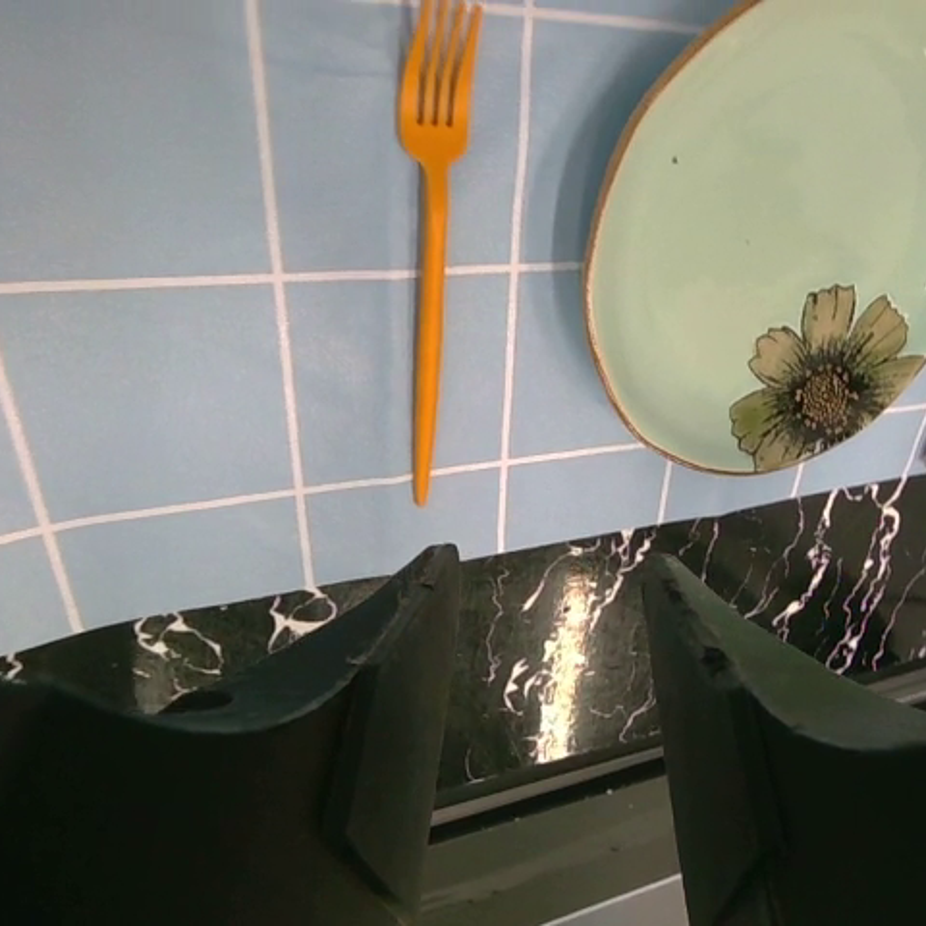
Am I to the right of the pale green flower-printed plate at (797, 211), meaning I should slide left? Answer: No.
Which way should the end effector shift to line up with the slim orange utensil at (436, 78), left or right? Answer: Left.
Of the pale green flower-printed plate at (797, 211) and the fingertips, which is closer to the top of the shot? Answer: The pale green flower-printed plate at (797, 211).
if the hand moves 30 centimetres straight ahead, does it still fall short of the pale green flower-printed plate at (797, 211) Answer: No.
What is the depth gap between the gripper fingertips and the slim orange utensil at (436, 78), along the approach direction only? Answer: Approx. 16.1 centimetres.
